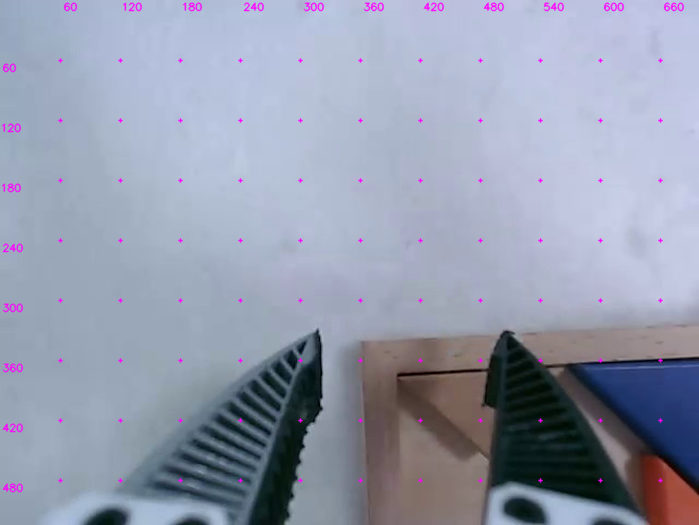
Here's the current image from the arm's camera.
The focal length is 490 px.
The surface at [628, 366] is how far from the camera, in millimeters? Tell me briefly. 146 millimetres.
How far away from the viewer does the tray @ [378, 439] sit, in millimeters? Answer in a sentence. It's 143 millimetres away.
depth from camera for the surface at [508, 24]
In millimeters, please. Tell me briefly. Estimated at 167 millimetres.
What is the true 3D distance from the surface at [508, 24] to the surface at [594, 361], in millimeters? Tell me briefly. 113 millimetres or so.
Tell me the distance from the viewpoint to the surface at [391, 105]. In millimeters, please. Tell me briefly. 161 millimetres or so.
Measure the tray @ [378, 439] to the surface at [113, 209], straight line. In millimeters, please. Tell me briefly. ~106 millimetres
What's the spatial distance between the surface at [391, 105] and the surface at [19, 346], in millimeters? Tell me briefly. 136 millimetres or so.
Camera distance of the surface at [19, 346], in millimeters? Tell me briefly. About 146 millimetres.
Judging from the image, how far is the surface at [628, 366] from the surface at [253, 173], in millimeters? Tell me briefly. Roughly 127 millimetres.
